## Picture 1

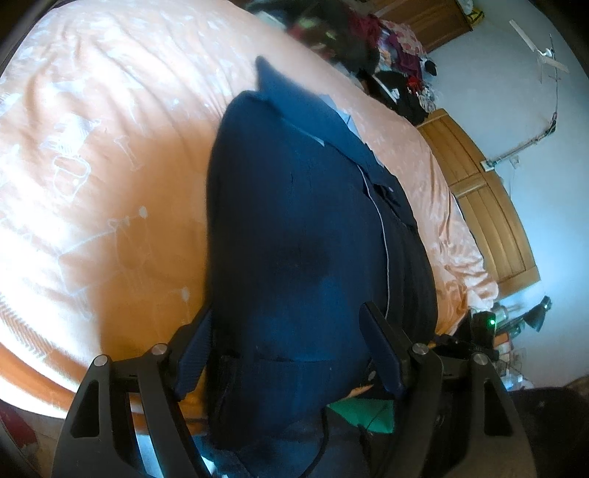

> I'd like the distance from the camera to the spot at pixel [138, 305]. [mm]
~100 mm
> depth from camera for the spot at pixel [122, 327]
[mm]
~89 mm
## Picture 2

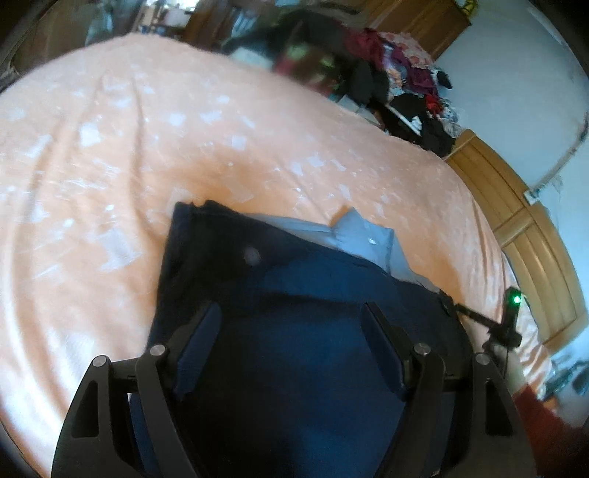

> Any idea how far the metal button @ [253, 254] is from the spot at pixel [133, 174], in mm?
~141 mm
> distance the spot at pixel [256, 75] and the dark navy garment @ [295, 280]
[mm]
~715 mm
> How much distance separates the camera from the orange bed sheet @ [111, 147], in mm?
~163 mm
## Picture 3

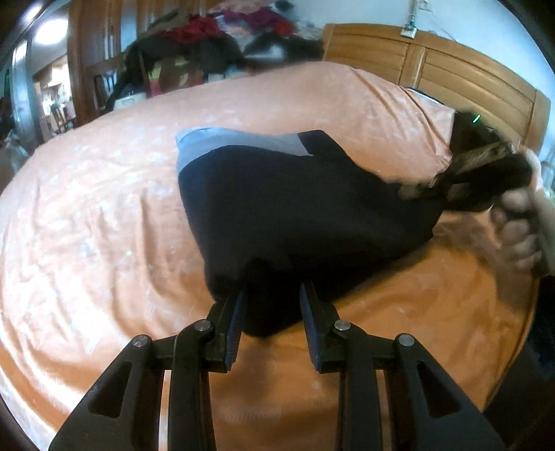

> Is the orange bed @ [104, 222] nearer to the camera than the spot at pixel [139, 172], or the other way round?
the orange bed @ [104, 222]
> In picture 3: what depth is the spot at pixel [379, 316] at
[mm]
~170 mm
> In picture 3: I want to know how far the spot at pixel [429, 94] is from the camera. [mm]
~678 mm
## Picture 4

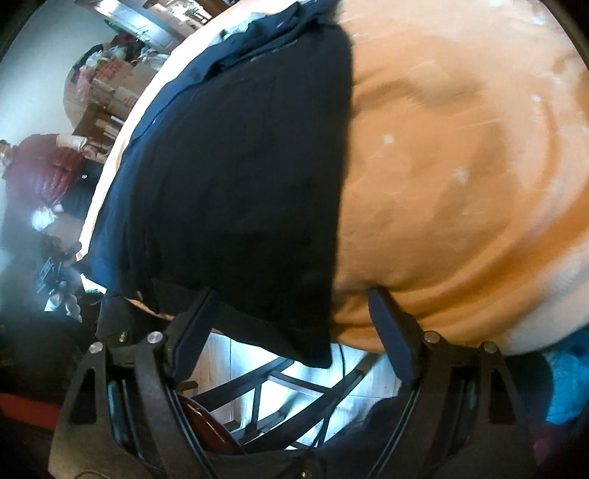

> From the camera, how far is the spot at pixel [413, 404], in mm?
~44 mm
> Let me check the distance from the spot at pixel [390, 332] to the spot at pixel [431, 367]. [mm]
~27 mm
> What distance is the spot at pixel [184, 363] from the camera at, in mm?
~70 mm
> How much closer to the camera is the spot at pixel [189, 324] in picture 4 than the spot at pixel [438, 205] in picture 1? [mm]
812 mm
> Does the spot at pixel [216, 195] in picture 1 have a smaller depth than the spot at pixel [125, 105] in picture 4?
yep
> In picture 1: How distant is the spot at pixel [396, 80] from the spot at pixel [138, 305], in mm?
~1964 mm
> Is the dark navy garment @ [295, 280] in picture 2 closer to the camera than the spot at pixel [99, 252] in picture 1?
nope
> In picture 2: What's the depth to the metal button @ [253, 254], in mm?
~195 mm
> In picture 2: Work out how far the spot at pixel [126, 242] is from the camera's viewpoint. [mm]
~137 mm
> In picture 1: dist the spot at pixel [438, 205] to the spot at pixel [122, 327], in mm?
~1138 mm
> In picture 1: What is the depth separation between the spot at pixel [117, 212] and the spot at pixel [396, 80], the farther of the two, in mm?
~1169 mm
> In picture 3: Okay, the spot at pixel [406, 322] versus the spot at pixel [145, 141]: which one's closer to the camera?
the spot at pixel [406, 322]
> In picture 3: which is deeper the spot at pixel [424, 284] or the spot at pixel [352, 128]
the spot at pixel [352, 128]
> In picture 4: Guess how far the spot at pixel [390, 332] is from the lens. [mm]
~82 mm
